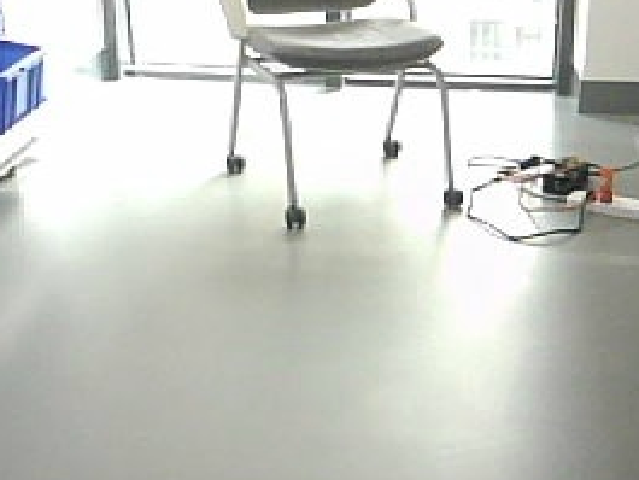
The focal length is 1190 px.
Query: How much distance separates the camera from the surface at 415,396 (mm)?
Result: 2130 mm
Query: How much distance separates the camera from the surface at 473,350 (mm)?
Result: 2314 mm
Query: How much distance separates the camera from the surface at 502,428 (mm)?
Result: 2020 mm
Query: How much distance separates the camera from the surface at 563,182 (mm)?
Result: 3137 mm
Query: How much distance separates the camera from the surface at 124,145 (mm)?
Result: 3514 mm
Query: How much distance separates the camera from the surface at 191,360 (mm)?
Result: 2279 mm
